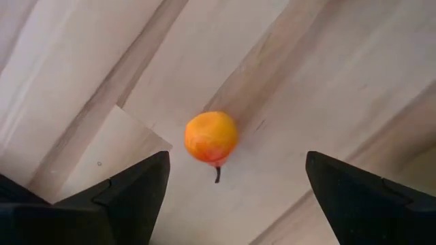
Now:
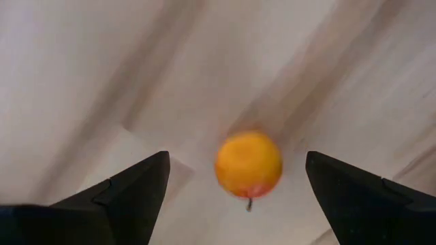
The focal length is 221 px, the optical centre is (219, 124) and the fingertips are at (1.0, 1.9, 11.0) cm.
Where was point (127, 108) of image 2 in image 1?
[122, 89]
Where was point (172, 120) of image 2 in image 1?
[157, 100]
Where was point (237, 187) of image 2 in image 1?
[201, 154]
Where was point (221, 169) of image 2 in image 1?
[188, 138]
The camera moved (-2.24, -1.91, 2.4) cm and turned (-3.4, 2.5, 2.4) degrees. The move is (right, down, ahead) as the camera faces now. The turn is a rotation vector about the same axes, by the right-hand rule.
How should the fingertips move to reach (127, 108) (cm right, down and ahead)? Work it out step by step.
Same point in image 1: (122, 89)
Lens distortion: small
Corrected for the turn = (122, 89) rotated by (3.4, -2.5, -2.4) degrees = (107, 79)
Shift in y = 79 − 108 = -29 px
Pixels from centre = 79 − 124 = -45 px
Depth = (focal length × move down − pixels from centre × move ahead) / shift = (221 × (-1.91) − (-45) × 2.4) / (-29) = (-422.11 − (-108)) / (-29) = -314.11 / (-29) = 10.8 cm
Right of the camera = (x − centre x) × depth / focal length = (127 − 219) × 10.8 / 221 = -4.5 cm
Down from the camera = (y − centre y) × depth / focal length = (108 − 124) × 10.8 / 221 = -0.8 cm
From the fingertips = (right, down, depth) − fingertips = (-4.5, -0.8, 10.8) − (1.0, 1.9, 11.0) = (-5.5, -2.7, -0.2) cm
Between the fingers? no
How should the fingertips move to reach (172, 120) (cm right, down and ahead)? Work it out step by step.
Same point in image 1: (157, 100)
Lens distortion: small
Corrected for the turn = (157, 100) rotated by (3.4, -2.5, -2.4) degrees = (145, 89)
Shift in y = 89 − 120 = -31 px
Pixels from centre = 89 − 124 = -35 px
Depth = (focal length × move down − pixels from centre × move ahead) / shift = (221 × (-1.91) − (-35) × 2.4) / (-31) = (-422.11 − (-84)) / (-31) = -338.11 / (-31) = 10.9 cm
Right of the camera = (x − centre x) × depth / focal length = (172 − 219) × 10.9 / 221 = -2.3 cm
Down from the camera = (y − centre y) × depth / focal length = (120 − 124) × 10.9 / 221 = -0.2 cm
From the fingertips = (right, down, depth) − fingertips = (-2.3, -0.2, 10.9) − (1.0, 1.9, 11.0) = (-3.3, -2.1, -0.1) cm
Between the fingers? no
